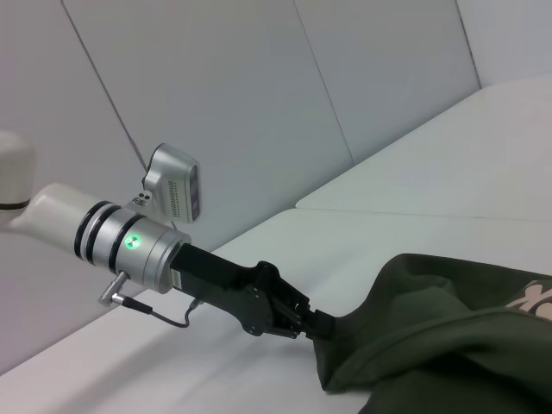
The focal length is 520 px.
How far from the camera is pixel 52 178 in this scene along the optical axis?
76.8 cm

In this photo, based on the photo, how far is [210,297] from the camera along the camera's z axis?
1.536ft

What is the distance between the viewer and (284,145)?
0.969m

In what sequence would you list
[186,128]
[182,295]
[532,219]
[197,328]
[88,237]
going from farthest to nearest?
[186,128] → [182,295] → [197,328] → [532,219] → [88,237]

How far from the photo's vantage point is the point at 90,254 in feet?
1.570

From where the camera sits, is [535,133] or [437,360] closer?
[437,360]

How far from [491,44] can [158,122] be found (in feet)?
2.423

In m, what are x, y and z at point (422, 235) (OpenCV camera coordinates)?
(0.165, 0.032, 0.612)

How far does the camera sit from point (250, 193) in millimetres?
937

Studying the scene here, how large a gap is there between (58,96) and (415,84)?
2.340 feet

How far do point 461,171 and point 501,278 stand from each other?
34.2cm

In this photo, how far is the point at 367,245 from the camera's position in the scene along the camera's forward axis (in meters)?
0.652

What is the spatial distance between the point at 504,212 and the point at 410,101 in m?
0.588

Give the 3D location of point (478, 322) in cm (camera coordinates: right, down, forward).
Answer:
(12.3, 7.1, 33.0)

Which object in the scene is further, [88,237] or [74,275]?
[74,275]

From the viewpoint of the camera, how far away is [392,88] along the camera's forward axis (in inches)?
43.04

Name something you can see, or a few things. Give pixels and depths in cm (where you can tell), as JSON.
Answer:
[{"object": "shirt", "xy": [448, 336]}, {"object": "table", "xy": [414, 220], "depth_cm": 66.7}]

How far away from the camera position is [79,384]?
24.32 inches
